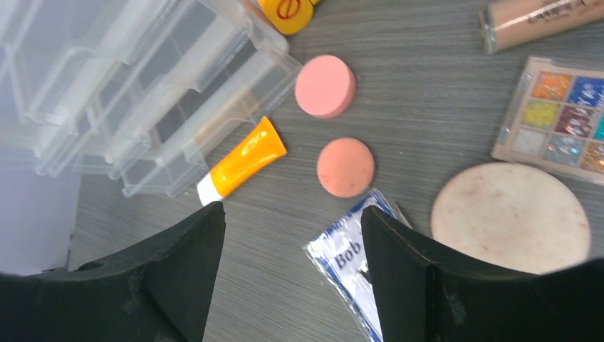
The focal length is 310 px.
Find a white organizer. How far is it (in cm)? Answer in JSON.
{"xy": [183, 87], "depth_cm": 27.9}
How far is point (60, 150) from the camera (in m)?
0.246
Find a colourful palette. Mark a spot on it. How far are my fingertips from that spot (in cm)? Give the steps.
Where the fingertips would meet: pixel (292, 212), depth ≈ 14.9 cm
Colourful palette: pixel (552, 131), depth ≈ 19.9 cm
Forward = object depth − fingertip depth = 19.9 − 14.9 = 5.0 cm
Right of the fingertips ≈ 16.9 cm
Down from the fingertips ≈ -4.6 cm
Distance = √(forward² + right² + down²) = √(5.0² + 16.9² + (-4.6)²) = 18.2 cm
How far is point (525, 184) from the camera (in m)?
0.199
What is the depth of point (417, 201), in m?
0.244
